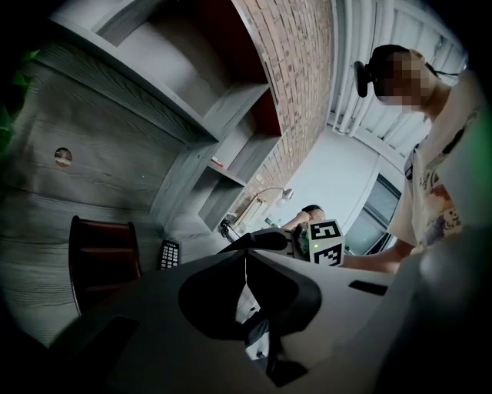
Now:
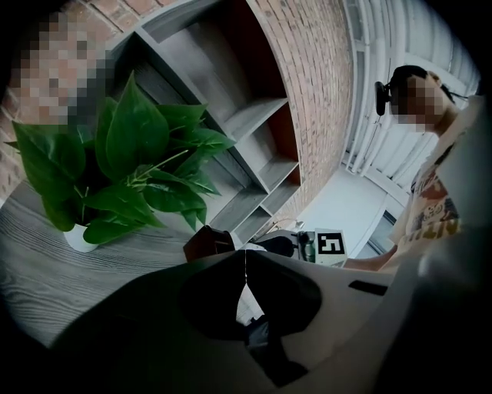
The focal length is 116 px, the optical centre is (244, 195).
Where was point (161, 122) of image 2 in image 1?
moved
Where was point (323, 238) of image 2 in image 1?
moved
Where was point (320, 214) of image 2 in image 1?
[308, 181]
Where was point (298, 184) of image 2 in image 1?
[278, 133]
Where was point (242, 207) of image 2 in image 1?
[181, 174]
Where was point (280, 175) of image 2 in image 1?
[239, 107]
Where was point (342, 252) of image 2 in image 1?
moved
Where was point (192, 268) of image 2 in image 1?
on the gripper
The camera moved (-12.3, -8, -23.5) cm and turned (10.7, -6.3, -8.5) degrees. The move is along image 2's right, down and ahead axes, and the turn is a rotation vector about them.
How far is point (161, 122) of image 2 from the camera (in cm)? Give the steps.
Same point in image 1: it moved, so can't triangulate
Depth ≈ 8.1 cm
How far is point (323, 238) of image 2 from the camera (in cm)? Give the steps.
Same point in image 1: it moved, so can't triangulate
Depth ≈ 20.5 cm
